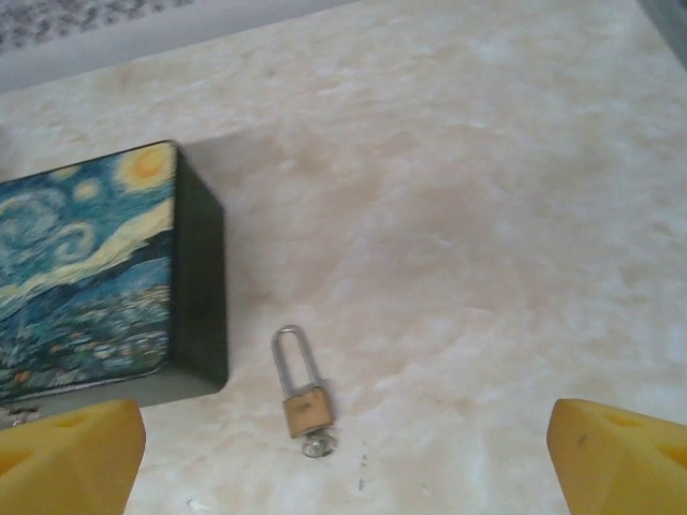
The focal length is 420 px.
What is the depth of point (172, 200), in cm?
29.1
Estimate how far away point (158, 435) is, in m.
0.309
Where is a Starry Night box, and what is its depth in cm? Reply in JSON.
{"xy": [113, 299], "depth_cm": 26.3}
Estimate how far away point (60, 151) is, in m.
0.463
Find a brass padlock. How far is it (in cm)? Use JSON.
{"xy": [306, 410], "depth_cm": 28.5}
